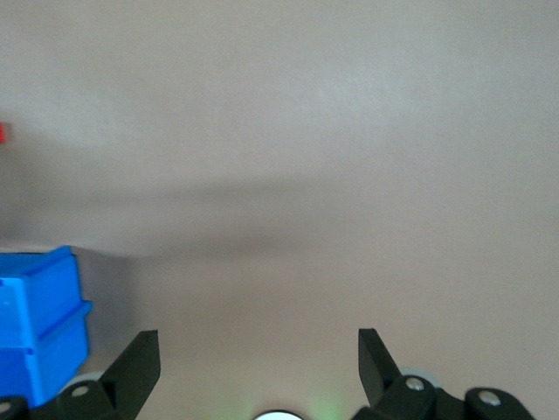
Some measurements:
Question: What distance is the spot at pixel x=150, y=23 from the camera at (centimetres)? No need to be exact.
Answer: Approximately 55 centimetres.

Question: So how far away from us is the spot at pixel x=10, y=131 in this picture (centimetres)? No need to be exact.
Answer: Approximately 61 centimetres.

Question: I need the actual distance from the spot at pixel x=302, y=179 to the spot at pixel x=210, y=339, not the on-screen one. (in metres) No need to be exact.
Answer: Approximately 0.37 metres.

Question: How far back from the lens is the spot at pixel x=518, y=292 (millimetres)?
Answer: Approximately 608 millimetres.

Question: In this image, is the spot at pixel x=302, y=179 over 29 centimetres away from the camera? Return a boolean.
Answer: True

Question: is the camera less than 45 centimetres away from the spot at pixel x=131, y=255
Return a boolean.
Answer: False

